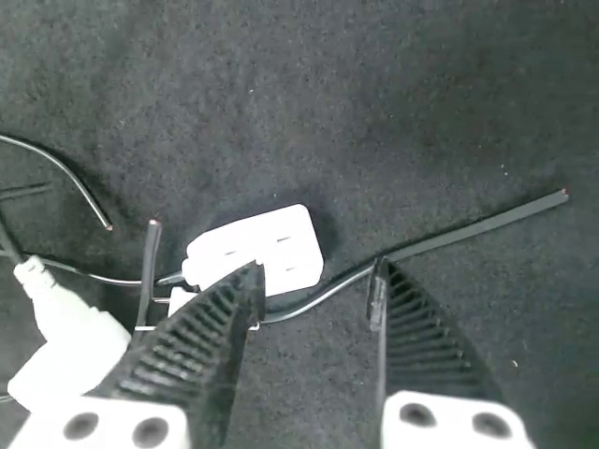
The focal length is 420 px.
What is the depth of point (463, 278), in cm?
16.5
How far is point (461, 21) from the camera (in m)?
0.148
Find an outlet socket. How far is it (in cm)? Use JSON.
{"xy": [257, 247], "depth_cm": 15.9}
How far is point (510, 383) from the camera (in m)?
0.170
